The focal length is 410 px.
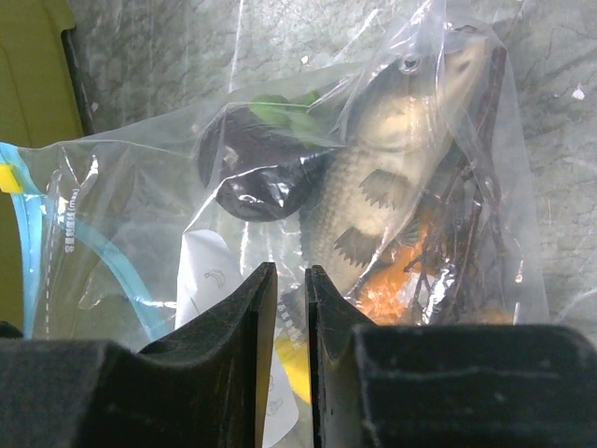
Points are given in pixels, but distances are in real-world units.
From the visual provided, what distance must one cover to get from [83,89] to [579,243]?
36.4 cm

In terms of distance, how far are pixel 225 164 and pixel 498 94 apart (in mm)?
132

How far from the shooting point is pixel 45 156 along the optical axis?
0.599 ft

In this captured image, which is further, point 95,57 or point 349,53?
point 95,57

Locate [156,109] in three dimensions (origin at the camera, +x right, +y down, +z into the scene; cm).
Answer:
(-10.5, -8.4, 29.9)

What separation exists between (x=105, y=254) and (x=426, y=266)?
154 mm

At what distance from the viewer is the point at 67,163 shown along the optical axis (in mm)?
188

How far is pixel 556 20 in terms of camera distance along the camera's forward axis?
16.4cm

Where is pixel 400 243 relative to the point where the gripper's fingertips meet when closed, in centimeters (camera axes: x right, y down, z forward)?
(5.1, -0.9, 4.1)

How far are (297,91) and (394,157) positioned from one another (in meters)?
0.09

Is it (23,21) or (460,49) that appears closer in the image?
(460,49)

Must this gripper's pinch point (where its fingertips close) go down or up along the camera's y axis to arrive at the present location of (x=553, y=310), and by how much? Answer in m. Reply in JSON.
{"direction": "down", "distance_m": 0.025}

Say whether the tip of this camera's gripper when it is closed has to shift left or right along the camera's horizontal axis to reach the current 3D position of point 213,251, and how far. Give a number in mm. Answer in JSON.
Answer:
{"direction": "left", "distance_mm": 35}

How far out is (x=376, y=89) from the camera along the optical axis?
0.579 feet

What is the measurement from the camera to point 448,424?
2.9 cm

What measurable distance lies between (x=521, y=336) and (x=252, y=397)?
0.220ft

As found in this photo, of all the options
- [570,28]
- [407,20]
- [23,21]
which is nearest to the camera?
[570,28]

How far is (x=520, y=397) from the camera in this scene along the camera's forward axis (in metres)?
0.03

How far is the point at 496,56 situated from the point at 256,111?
113 mm

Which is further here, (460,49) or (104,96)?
(104,96)

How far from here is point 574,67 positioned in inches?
6.51

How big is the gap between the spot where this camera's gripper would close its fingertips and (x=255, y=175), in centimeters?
6.8

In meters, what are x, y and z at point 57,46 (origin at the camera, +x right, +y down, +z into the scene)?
(-0.180, -0.133, 0.302)

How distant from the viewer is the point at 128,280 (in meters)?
0.20

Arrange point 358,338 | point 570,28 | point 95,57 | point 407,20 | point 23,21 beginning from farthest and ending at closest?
point 95,57
point 23,21
point 407,20
point 570,28
point 358,338

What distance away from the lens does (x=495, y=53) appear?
0.571ft

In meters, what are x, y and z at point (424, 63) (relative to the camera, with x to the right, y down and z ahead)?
(0.053, -0.067, 0.167)
